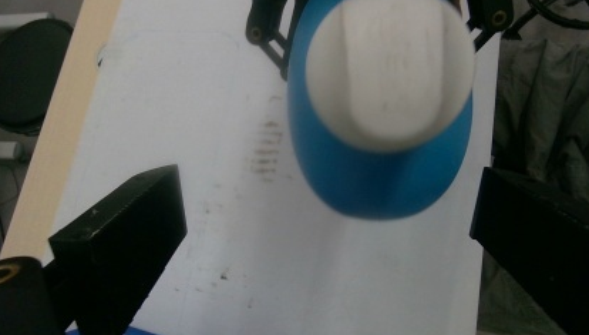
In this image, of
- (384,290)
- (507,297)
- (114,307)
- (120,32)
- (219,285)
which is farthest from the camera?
(120,32)

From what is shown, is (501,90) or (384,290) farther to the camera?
(501,90)

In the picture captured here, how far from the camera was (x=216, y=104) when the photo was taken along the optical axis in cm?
38.4

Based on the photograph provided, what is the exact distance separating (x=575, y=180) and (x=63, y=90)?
715 mm

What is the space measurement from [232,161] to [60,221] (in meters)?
0.243

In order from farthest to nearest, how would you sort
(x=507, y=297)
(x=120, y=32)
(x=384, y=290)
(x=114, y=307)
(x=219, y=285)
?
(x=120, y=32) > (x=507, y=297) > (x=219, y=285) > (x=384, y=290) > (x=114, y=307)

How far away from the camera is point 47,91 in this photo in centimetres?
76.0

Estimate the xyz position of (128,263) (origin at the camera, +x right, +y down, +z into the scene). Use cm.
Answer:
(-3.7, 2.1, 6.8)

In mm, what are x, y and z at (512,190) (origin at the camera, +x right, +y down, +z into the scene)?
(55, 6, 76)

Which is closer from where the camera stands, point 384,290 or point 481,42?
point 481,42

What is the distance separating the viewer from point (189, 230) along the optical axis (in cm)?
35.7

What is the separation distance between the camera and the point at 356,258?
0.318 meters

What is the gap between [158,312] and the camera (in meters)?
0.344

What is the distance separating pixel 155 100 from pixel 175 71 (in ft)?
0.150

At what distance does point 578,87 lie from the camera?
408 mm

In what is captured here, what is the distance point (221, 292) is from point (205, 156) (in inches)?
6.19

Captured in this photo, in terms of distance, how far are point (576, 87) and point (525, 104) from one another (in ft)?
0.186

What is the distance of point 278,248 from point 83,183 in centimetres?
27.3

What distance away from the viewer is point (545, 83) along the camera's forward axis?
1.374 ft

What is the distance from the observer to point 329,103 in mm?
64

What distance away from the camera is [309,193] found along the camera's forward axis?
1.117 ft

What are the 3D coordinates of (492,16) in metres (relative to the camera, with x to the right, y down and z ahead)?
(0.075, -0.057, 0.116)

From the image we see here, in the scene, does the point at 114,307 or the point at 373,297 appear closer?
the point at 114,307
